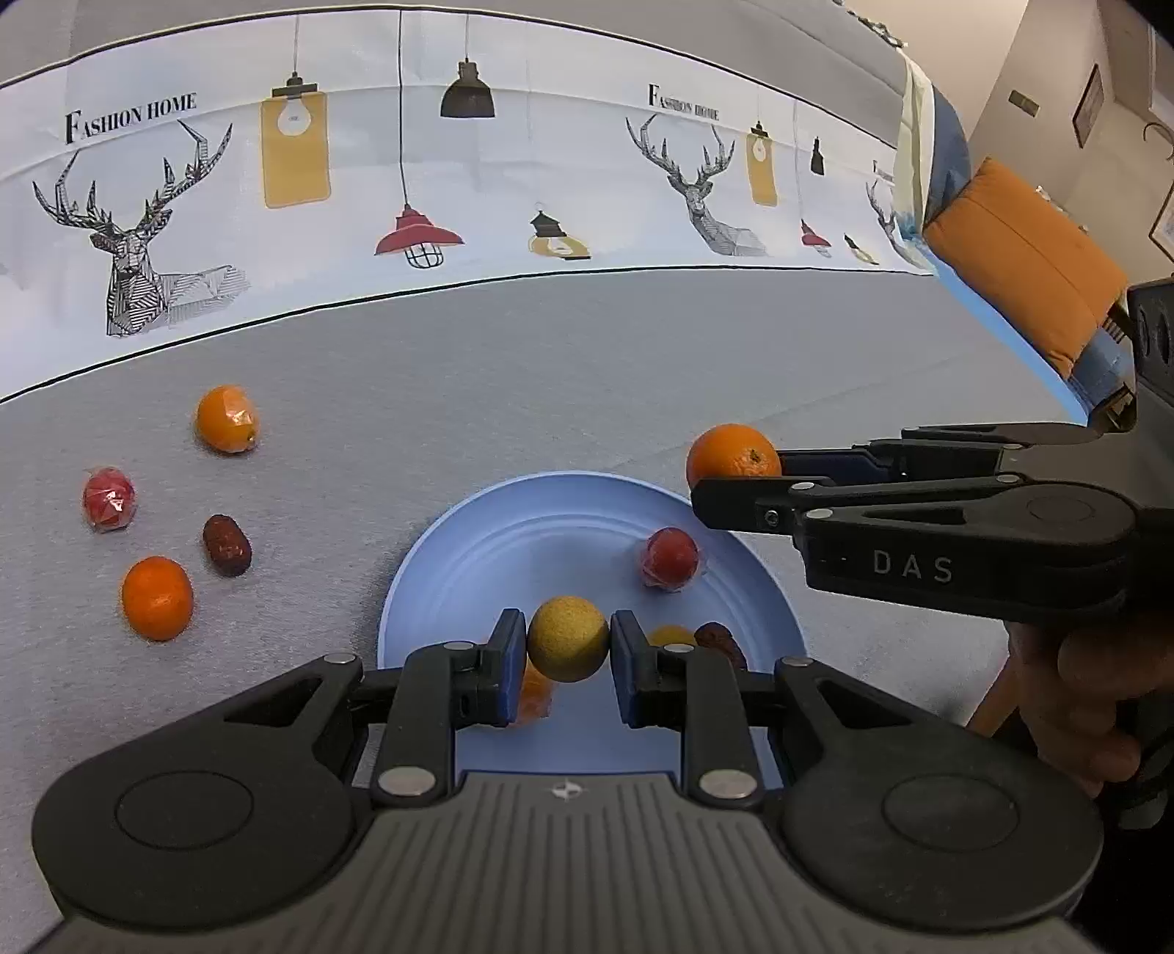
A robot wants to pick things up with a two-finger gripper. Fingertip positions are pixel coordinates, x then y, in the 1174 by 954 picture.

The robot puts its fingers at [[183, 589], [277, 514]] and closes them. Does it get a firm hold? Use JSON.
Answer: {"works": false, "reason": "blocked"}

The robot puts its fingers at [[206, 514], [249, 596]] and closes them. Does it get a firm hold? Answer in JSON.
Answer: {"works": true}

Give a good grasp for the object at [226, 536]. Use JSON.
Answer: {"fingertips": [[194, 517], [272, 587]]}

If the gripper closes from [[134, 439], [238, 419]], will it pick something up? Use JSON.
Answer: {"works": false, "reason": "finger_hits_object"}

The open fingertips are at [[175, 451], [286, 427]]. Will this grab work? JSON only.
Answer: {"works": true}

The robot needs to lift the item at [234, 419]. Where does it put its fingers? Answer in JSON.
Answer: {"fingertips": [[184, 449], [274, 416]]}

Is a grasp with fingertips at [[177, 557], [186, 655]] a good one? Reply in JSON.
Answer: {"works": true}

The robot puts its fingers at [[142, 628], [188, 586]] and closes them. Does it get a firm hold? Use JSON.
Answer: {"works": false, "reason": "too_narrow"}

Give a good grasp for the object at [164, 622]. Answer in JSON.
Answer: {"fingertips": [[123, 648], [207, 567]]}

